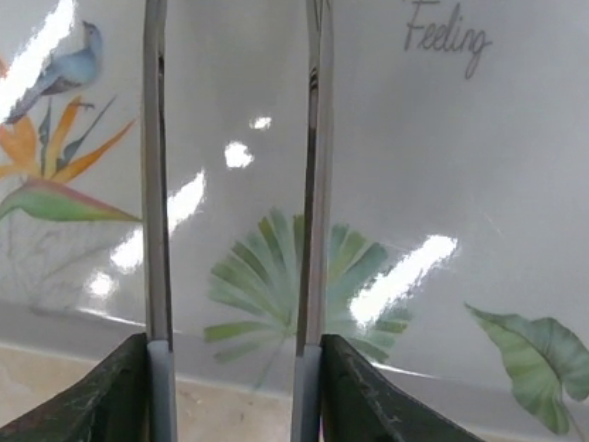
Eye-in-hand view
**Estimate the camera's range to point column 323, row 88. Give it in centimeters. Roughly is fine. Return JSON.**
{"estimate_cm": 21}

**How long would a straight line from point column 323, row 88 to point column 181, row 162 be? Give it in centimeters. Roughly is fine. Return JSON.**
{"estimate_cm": 5}

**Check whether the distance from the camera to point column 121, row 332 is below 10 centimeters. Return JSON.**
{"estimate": false}

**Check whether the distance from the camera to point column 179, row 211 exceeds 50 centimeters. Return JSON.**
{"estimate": false}

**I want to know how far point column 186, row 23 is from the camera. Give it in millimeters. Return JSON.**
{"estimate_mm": 205}

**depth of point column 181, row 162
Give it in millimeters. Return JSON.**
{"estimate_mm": 210}

